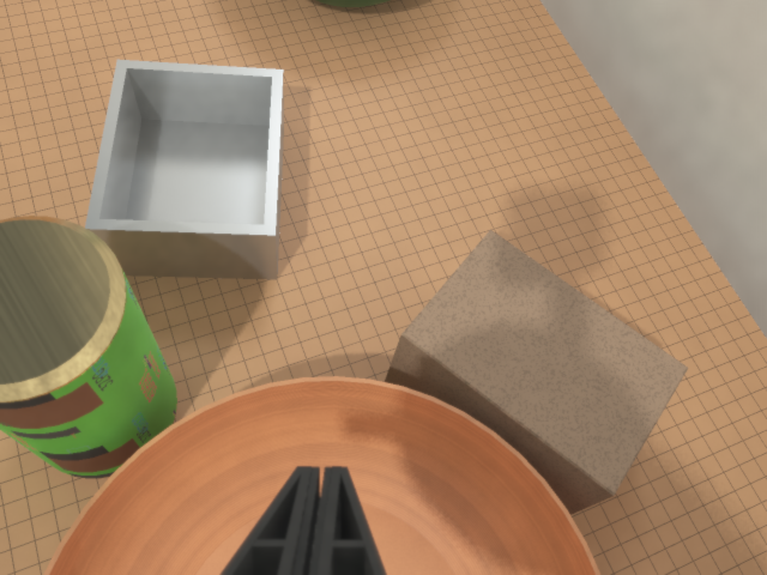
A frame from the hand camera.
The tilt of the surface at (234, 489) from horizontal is 39 deg.
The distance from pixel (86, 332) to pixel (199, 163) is 0.192 m.
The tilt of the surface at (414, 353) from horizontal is 90 deg.
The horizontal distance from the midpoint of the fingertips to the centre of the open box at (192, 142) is 0.207 m.
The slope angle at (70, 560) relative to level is 82 deg.
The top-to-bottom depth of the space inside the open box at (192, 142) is 0.040 m.
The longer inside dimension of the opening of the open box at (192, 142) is 0.093 m.
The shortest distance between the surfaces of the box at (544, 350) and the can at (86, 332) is 0.100 m.
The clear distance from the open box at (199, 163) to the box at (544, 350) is 0.079 m.
